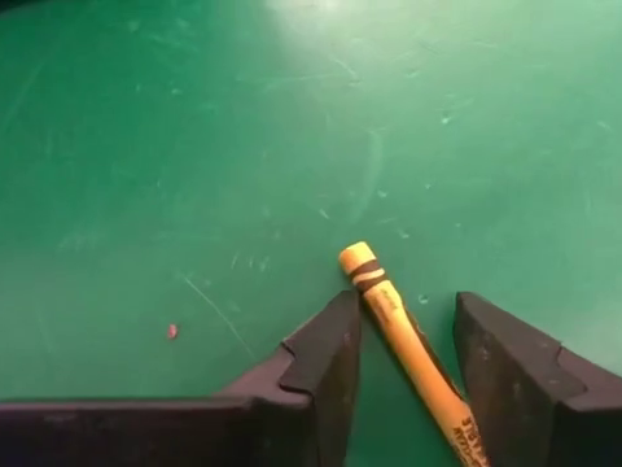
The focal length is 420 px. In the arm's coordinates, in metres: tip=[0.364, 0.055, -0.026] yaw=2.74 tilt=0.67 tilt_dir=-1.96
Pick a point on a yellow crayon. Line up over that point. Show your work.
Yellow crayon: pixel (386, 318)
Spot straight below the gripper: (409, 310)
Gap right in the picture: about -0.006 m
Gap up in the picture: about -0.004 m
Picture right, in the arm's axes = (cos(yaw), sin(yaw)) = (cos(2.74), sin(2.74)) = (-0.920, 0.391)
Picture up, in the arm's axes = (-sin(yaw), cos(yaw)) = (-0.391, -0.920)
Move = gap right * picture right + gap up * picture up = -0.006 * (-0.920, 0.391) + (-0.004) * (-0.391, -0.920) = (0.007, 0.001) m
Target = tip + move = (0.364, 0.055) + (0.007, 0.001) = (0.371, 0.056) m
Distance to move = sqrt(0.007^2 + 0.001^2) = 0.007 m
Lined up before the move (within 0.02 m)? 0.007 < 0.02, so yes
